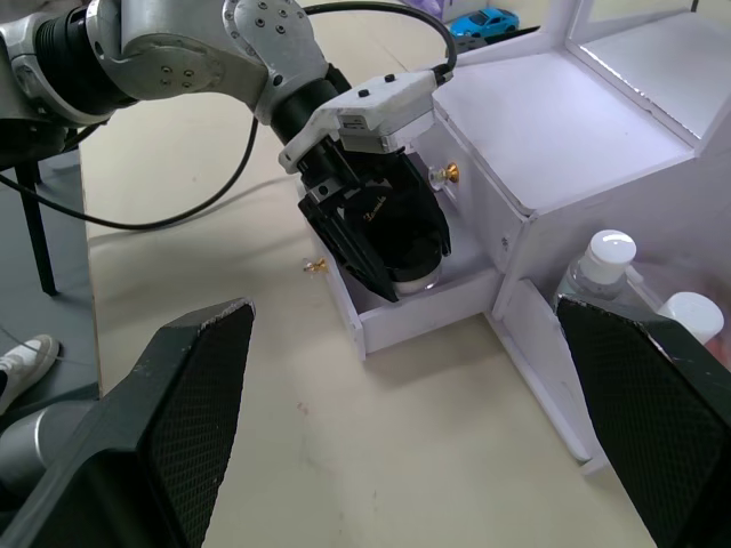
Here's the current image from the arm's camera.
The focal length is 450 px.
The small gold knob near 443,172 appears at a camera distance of 30.2 cm.
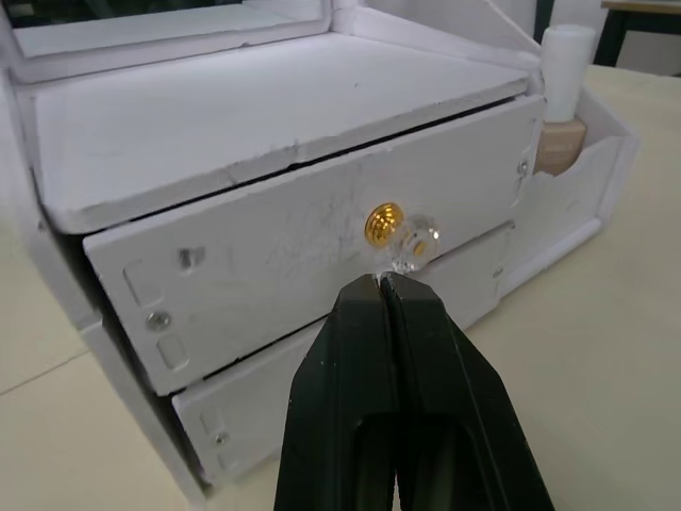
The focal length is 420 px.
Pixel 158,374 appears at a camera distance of 10.9 cm.
